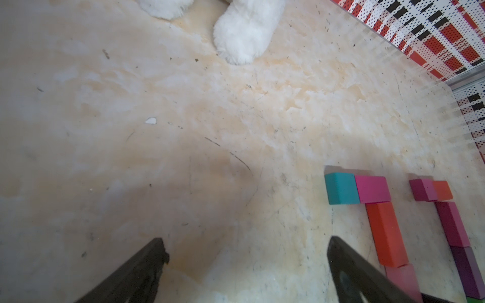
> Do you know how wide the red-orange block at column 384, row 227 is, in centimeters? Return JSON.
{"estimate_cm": 3.1}
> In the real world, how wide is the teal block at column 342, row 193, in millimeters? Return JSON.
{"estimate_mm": 32}
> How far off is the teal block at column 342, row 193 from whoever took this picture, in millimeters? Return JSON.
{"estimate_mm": 172}
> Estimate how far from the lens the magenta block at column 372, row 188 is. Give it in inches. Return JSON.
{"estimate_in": 7.6}
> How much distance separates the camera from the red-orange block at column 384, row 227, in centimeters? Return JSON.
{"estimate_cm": 18.4}
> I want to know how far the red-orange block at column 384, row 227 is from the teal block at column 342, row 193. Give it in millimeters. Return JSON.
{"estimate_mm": 66}
